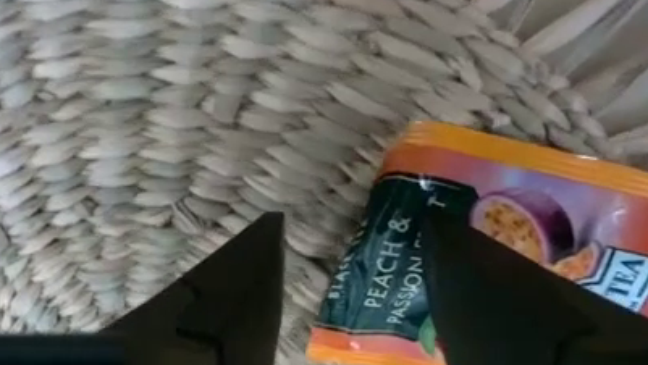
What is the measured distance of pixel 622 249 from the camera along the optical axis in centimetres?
10.0

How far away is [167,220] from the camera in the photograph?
117 mm

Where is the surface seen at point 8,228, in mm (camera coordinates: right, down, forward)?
(-75, 11, 122)

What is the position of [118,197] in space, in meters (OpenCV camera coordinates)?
(-0.045, 0.003, 0.114)

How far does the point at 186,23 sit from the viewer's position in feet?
0.313

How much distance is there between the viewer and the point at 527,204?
97mm

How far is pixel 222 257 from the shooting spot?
8.2 cm

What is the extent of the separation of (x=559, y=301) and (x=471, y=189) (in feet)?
0.101

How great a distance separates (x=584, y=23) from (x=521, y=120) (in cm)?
2.0

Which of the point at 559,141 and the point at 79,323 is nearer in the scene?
the point at 559,141

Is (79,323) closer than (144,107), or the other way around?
(144,107)

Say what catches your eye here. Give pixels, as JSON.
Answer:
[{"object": "red-orange tea sachet", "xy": [548, 255]}]

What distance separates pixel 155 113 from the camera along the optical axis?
0.105 m

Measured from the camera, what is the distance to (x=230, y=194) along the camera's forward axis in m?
0.112

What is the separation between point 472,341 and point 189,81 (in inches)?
2.70

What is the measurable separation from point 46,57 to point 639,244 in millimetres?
119

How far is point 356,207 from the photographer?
0.362 ft
